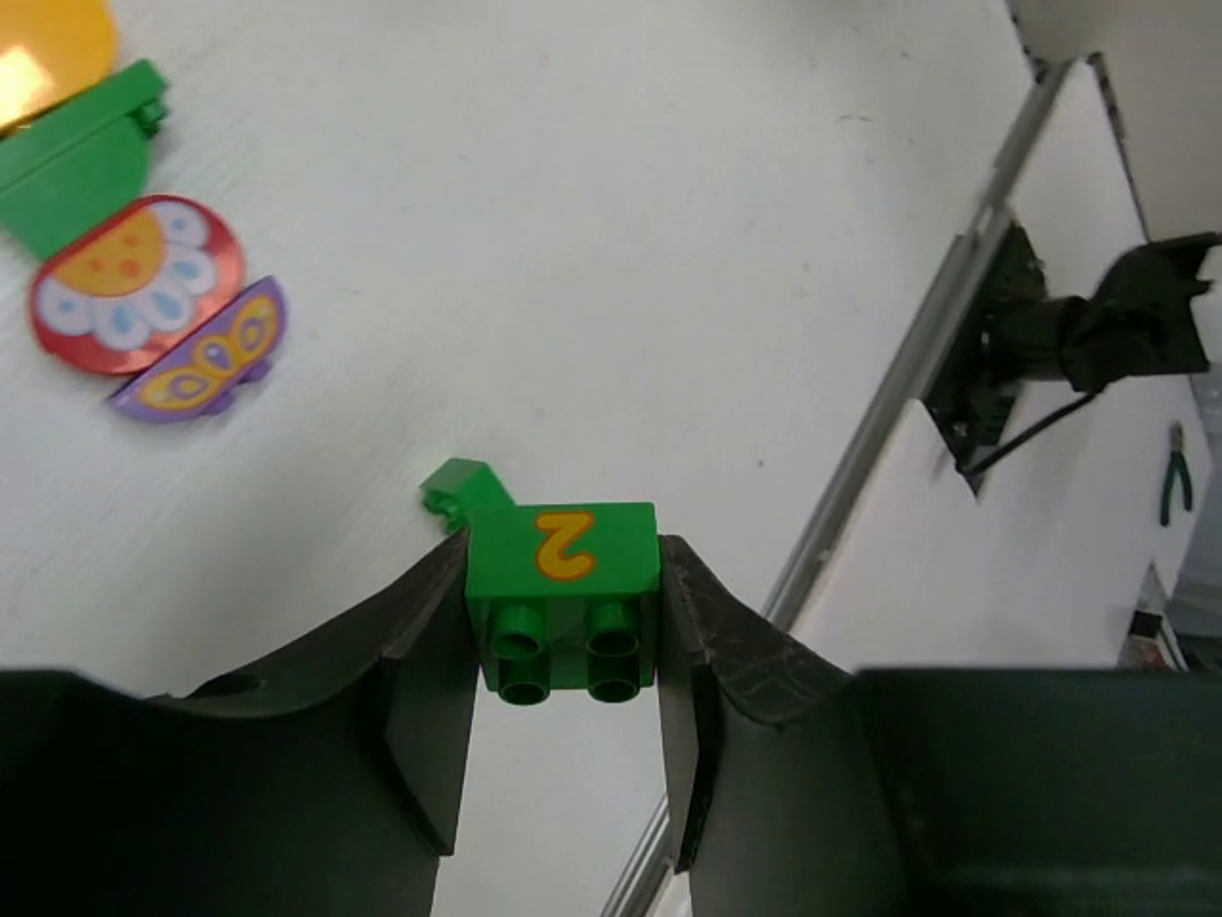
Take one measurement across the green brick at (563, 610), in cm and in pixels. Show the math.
Physical size ≈ 3.3 cm
Edge pixels: (561, 506), (565, 688)
Apparent size = √((565 - 561)² + (688 - 506)²) = 182 px
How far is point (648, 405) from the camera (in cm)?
38.8
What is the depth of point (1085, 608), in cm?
74.5
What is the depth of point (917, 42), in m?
0.513
